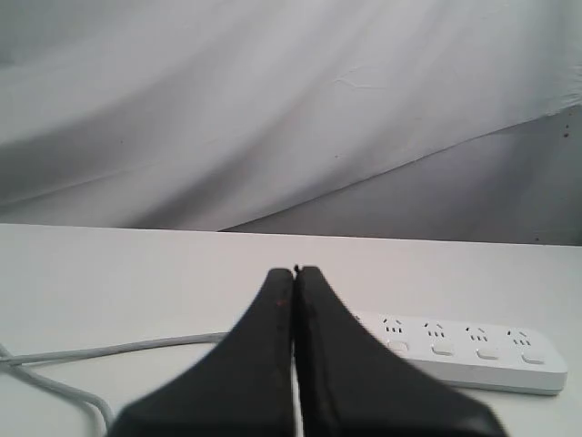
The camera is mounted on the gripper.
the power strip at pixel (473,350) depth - 426 mm
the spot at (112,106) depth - 790 mm
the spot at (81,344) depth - 425 mm
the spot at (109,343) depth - 431 mm
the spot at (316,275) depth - 108 mm
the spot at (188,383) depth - 64 mm
